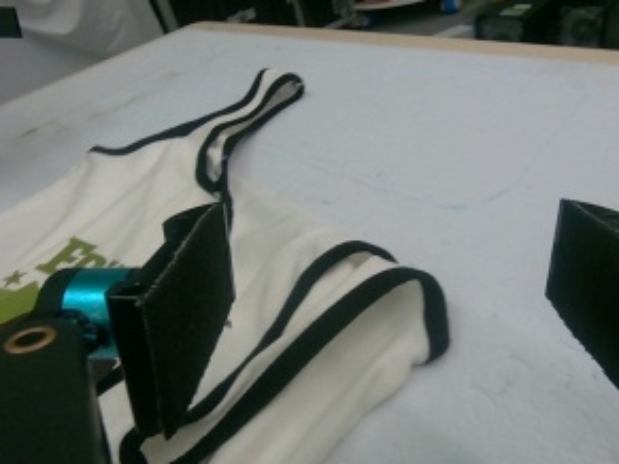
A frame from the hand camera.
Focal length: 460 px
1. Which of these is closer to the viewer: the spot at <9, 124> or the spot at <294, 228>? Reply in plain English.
The spot at <294, 228>, by the look of it.
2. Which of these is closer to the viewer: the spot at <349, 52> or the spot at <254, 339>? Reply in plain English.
The spot at <254, 339>, by the look of it.
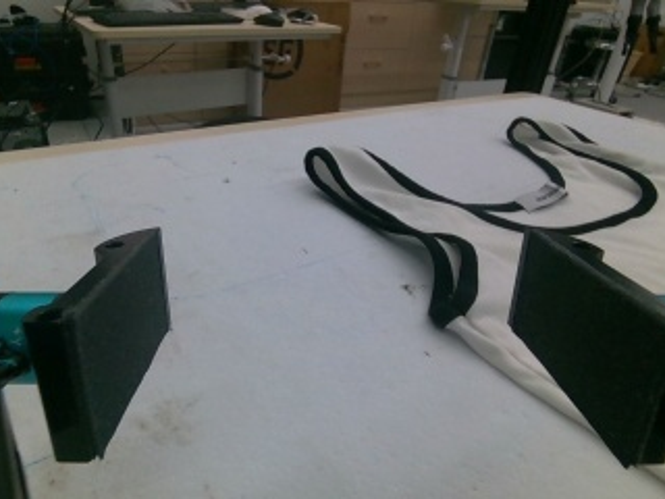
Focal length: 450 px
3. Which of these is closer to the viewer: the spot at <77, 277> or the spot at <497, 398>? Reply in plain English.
The spot at <497, 398>, by the look of it.
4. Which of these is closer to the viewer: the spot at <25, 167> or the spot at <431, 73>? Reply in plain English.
The spot at <25, 167>, by the look of it.
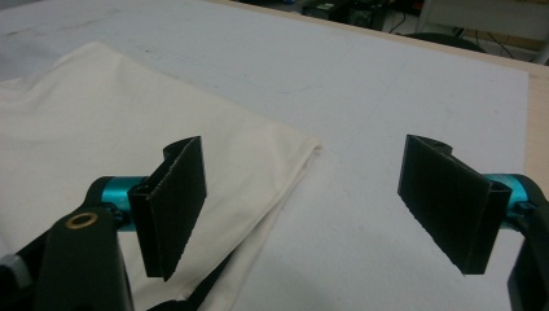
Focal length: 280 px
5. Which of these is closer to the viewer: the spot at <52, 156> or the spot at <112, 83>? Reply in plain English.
The spot at <52, 156>, by the look of it.
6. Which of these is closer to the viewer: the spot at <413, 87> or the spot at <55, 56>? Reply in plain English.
The spot at <413, 87>, by the look of it.
